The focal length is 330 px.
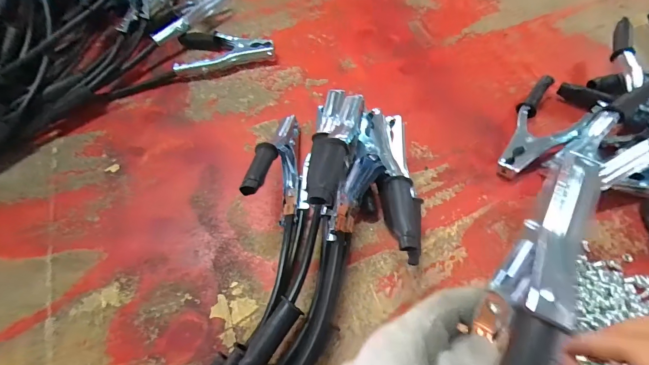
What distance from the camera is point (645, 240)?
325 millimetres

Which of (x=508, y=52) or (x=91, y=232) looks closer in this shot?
(x=91, y=232)

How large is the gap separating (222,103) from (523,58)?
16.42 inches

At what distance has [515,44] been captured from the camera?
46.7 cm

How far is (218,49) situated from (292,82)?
0.132 meters

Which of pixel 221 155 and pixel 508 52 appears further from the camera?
pixel 508 52

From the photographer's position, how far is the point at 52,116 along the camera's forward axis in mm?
474

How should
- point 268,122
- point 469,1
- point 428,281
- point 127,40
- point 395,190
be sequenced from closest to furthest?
point 395,190, point 428,281, point 268,122, point 127,40, point 469,1

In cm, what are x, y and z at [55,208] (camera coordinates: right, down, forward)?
(-30.6, 2.9, 37.0)

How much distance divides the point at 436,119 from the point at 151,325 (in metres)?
0.385

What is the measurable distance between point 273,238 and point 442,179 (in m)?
0.198

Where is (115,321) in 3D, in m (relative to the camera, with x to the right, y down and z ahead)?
(-0.198, 0.131, 0.308)

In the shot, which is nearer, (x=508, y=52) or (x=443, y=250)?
(x=443, y=250)

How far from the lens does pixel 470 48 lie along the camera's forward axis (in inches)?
18.27

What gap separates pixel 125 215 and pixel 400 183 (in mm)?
300

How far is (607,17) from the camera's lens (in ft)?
1.580

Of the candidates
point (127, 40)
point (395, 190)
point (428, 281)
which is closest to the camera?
point (395, 190)

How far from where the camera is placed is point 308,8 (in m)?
0.519

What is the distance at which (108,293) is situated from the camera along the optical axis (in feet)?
1.062

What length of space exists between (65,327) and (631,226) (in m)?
0.568

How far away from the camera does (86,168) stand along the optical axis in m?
0.389

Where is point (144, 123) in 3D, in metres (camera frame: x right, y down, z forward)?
(-0.227, -0.074, 0.410)

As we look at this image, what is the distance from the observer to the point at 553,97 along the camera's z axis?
414 mm
